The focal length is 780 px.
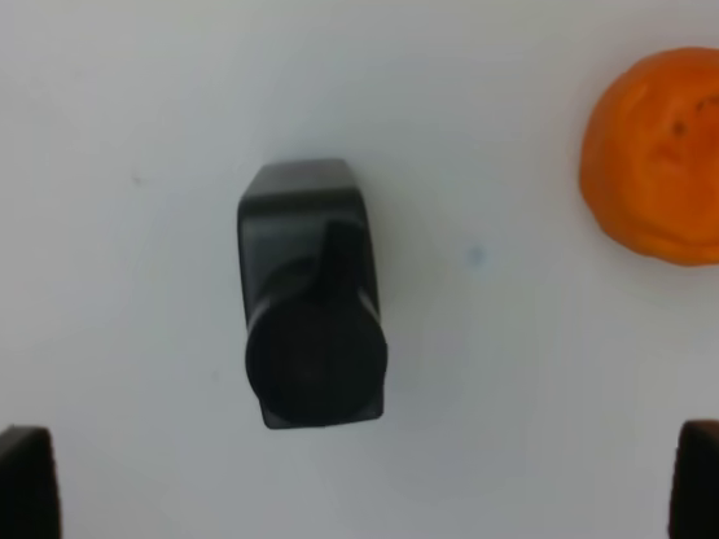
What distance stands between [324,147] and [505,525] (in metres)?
0.176

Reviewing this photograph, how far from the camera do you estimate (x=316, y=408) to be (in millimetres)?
178

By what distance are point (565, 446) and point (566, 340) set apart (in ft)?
0.151

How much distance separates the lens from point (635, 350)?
32.0cm

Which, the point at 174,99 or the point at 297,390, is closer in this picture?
the point at 297,390

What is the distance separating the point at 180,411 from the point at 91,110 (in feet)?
0.394

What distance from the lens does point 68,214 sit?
0.290m

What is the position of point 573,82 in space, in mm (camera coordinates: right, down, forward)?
(79, -70, 293)

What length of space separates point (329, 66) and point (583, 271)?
0.416ft

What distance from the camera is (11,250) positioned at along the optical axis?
0.291m

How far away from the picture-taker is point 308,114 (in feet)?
0.948

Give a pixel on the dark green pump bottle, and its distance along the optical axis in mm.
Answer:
(314, 301), 174 mm

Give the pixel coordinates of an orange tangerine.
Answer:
[673,156]

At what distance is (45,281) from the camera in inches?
11.62

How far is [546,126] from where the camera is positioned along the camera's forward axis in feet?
0.971

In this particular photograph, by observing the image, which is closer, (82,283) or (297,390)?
(297,390)

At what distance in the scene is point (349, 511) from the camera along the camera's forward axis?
0.325 m

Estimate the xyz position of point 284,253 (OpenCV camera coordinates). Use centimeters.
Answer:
(-2.0, -0.4, 21.2)

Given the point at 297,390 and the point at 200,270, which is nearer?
the point at 297,390
